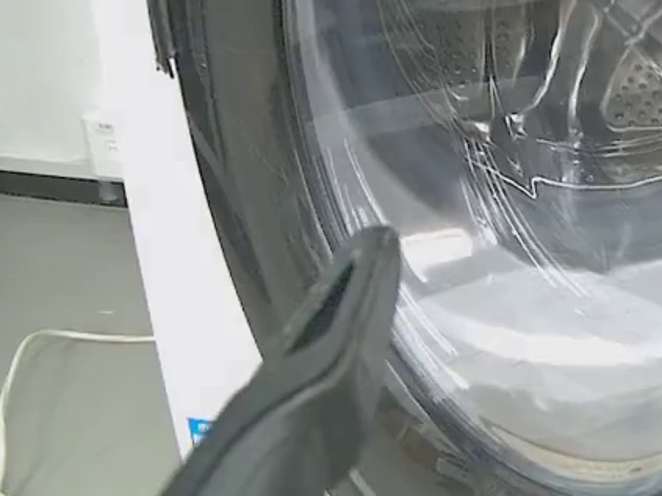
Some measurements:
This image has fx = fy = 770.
700 millimeters — is the surface at (75,415) closer than that to the camera? -> no
I'd like the distance from the camera to the surface at (27,229). -> 1278 millimeters
How far is the surface at (69,294) from me, looking through this camera? -> 1114 millimeters
Determine the distance from the surface at (46,74) to the surface at (129,437). -> 616 millimeters
Is the camera more than 2000 millimeters away from the surface at (129,437)? -> no
Say whether the surface at (44,89) sits closer to the lens than the surface at (171,169) does. -> no
Distance of the surface at (46,74) from the lens? -> 1246 millimeters
